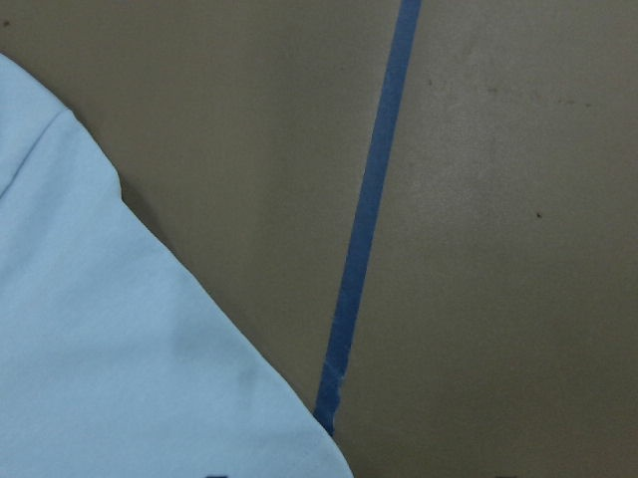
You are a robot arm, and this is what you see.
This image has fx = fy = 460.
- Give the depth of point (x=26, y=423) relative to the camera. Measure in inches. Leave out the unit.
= 8.1
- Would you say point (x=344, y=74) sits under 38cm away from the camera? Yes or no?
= Yes
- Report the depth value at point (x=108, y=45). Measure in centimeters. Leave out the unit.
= 24.8
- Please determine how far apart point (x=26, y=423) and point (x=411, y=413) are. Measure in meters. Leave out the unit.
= 0.171
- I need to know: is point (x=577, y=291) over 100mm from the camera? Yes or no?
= Yes
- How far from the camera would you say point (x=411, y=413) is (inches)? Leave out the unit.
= 7.7
